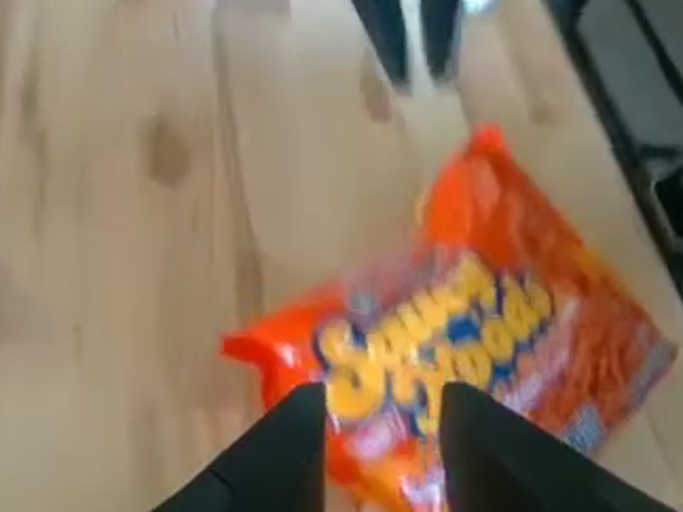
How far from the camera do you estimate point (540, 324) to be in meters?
0.243

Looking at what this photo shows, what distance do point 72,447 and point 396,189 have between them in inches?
7.02

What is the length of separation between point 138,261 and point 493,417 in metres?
0.186

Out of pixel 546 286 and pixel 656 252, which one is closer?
pixel 546 286

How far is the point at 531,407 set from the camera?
230 millimetres

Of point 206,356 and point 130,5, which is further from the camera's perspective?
point 130,5

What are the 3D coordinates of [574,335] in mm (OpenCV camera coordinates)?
(84, 29, 248)

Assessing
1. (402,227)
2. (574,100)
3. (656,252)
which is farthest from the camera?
(574,100)

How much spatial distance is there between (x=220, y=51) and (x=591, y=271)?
0.195 metres

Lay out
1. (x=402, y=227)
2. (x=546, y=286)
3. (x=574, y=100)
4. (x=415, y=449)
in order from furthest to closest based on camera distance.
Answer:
1. (x=574, y=100)
2. (x=402, y=227)
3. (x=546, y=286)
4. (x=415, y=449)

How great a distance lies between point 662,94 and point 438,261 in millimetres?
2336

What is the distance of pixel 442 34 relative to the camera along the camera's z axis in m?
0.226

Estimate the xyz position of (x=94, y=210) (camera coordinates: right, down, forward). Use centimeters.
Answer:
(-9.3, -1.7, 25.6)

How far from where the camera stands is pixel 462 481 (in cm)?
9.3

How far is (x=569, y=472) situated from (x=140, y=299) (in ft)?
0.636

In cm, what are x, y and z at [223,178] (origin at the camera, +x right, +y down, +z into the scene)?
(-4.9, -3.2, 28.6)

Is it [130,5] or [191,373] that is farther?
[130,5]

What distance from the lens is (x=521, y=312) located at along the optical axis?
24.2cm

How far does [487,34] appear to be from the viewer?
1.373 feet

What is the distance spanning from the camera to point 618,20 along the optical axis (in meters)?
2.464

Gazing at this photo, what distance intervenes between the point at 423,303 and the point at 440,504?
0.215 feet

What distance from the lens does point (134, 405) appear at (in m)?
0.219

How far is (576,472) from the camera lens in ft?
0.242
